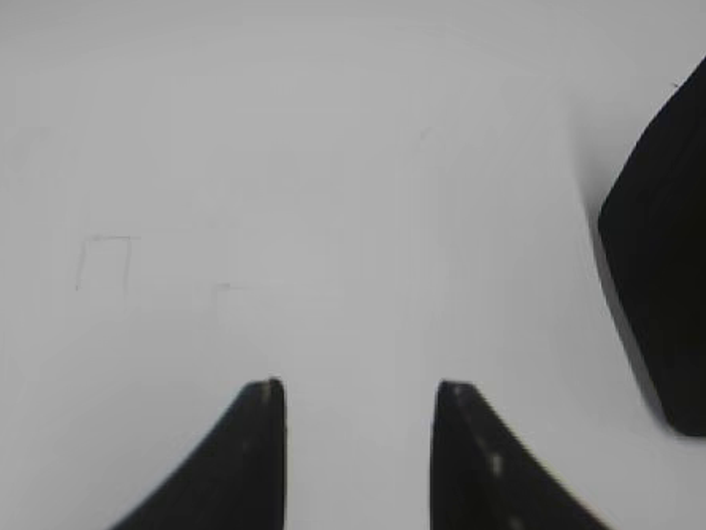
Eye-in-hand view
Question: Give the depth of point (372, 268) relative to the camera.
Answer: approximately 39cm

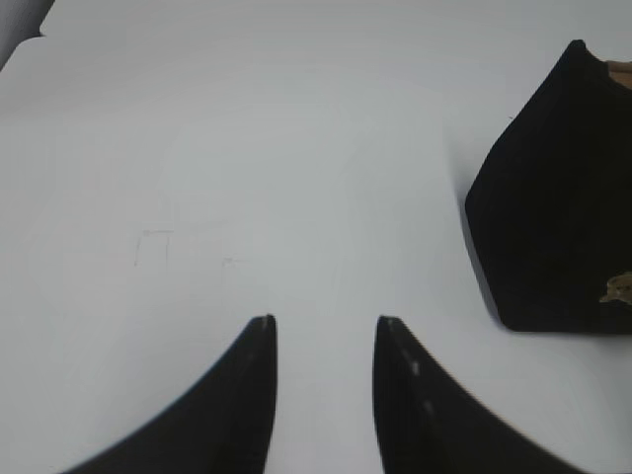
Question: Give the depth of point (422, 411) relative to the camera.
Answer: approximately 8cm

